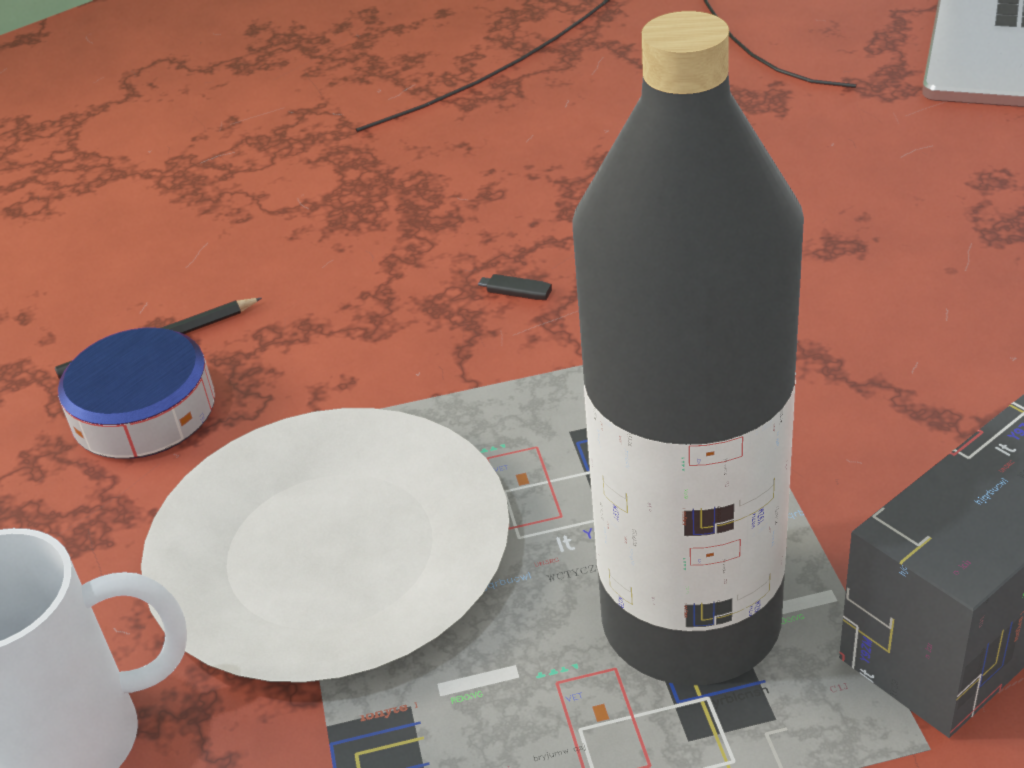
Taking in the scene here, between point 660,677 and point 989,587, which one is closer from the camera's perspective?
point 989,587

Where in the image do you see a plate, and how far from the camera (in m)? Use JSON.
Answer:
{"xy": [328, 543], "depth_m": 0.747}

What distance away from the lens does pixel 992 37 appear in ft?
3.515

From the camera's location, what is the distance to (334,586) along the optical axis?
72.4 centimetres

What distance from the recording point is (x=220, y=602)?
0.718 metres

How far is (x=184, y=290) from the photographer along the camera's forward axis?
938 millimetres

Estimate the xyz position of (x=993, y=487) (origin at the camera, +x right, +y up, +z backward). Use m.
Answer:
(0.210, -0.045, -0.621)

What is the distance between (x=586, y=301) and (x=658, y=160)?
6.9 centimetres

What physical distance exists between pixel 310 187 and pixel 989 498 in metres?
0.568

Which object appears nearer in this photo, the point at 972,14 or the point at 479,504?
the point at 479,504

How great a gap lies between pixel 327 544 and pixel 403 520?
0.137 ft

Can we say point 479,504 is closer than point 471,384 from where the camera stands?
Yes

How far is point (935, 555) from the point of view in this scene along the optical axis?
595 millimetres

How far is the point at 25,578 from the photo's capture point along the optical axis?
645 mm

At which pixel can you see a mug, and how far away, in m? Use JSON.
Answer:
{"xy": [69, 658], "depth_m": 0.606}

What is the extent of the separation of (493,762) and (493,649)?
0.064 m

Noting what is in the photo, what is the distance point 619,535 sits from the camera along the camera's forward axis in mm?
618

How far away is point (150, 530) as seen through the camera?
74.9cm

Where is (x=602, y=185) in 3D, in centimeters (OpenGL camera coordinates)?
(3.4, 7.4, -52.8)
